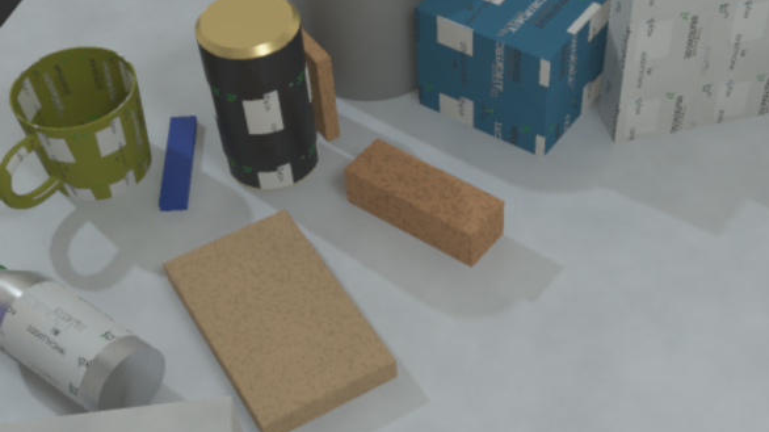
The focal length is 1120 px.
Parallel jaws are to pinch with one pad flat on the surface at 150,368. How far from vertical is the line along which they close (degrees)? 90
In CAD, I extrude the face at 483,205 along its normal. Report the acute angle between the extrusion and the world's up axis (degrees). 0
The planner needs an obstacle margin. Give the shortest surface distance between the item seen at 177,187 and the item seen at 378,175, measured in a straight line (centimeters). 11.0
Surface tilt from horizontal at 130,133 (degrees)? 85
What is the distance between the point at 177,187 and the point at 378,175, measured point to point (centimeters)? 14.4
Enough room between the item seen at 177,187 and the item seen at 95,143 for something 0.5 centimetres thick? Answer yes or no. yes
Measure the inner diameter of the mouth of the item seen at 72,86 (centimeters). 8.1
